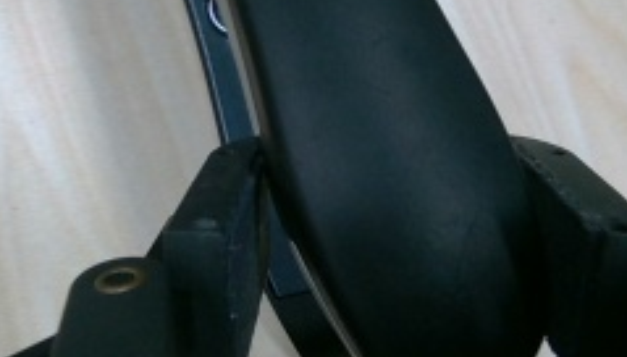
Estimate depth: the spot at x=339, y=124. Answer in meters. Roughly is fine. Format: JSON
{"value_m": 0.08}

Which one is deeper in the image, the spot at x=98, y=111 or the spot at x=297, y=69? Format: JSON
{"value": "spot at x=98, y=111"}

Need depth of the spot at x=494, y=192 from the camera. Answer in meters. Roughly is fine. Format: JSON
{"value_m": 0.08}

